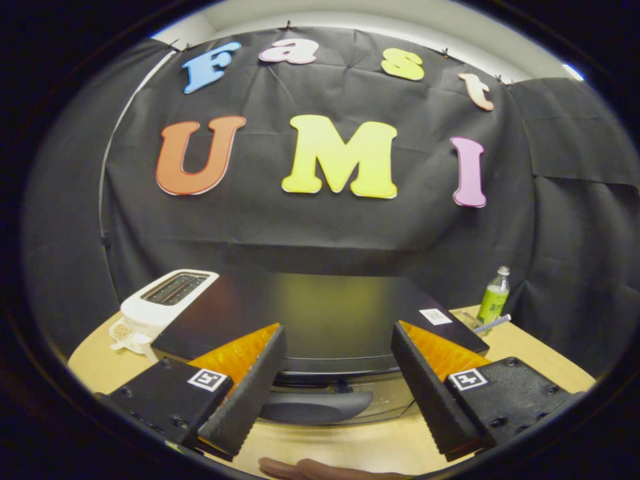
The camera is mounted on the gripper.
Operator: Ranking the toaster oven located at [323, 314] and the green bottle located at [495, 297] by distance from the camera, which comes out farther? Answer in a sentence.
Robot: The farther one is the green bottle.
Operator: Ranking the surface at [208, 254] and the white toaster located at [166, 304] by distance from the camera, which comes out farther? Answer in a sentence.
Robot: The farther one is the surface at [208, 254].
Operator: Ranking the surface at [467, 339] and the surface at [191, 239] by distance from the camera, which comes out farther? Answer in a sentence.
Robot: The farther one is the surface at [191, 239].
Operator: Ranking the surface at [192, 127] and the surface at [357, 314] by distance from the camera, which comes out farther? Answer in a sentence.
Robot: The farther one is the surface at [192, 127].
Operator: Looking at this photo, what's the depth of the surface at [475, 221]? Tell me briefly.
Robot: 63.0 cm from the camera.
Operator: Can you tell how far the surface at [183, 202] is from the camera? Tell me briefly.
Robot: 55.2 cm.
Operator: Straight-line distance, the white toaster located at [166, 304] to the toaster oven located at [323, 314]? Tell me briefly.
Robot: Estimated: 23.0 cm.
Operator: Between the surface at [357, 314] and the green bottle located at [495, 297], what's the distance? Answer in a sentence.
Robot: It's about 36.9 cm.
